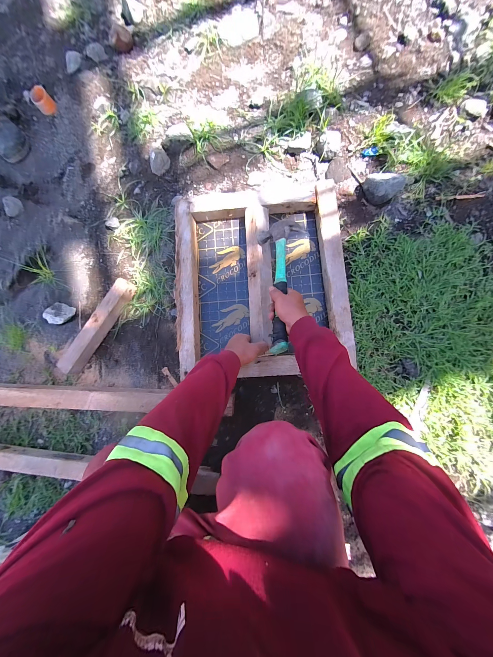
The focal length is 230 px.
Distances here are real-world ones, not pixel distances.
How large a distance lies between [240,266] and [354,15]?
932 millimetres

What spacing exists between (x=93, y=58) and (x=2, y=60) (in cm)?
33.9

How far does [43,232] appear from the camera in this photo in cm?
76.5

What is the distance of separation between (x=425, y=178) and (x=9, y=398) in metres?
1.317

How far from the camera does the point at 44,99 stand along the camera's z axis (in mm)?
805

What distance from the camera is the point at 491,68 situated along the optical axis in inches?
28.70

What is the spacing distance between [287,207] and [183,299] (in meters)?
0.379

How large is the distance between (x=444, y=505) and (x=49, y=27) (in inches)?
65.13

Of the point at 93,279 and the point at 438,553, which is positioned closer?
the point at 438,553

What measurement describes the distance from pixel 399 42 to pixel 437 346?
3.163 ft

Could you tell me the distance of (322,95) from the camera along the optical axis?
73.0cm

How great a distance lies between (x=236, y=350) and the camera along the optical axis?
49.2 cm

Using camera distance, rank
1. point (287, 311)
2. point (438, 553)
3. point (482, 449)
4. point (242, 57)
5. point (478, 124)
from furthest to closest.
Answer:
point (242, 57) → point (478, 124) → point (482, 449) → point (287, 311) → point (438, 553)

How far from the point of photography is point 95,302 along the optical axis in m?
0.755

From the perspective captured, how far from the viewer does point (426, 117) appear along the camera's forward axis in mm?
723

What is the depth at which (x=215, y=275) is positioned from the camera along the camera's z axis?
66.6 cm

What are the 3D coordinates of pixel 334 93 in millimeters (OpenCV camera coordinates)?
(278, -740, 739)

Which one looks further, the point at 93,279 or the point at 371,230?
the point at 93,279

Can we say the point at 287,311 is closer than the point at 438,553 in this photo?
No

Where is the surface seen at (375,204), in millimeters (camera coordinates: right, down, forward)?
(386, -372, 703)

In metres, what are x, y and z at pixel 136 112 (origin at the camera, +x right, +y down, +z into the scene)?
(-0.371, -0.730, 0.793)

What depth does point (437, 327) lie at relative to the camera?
61.7 centimetres

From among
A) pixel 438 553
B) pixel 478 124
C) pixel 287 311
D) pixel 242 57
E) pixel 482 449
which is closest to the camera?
pixel 438 553
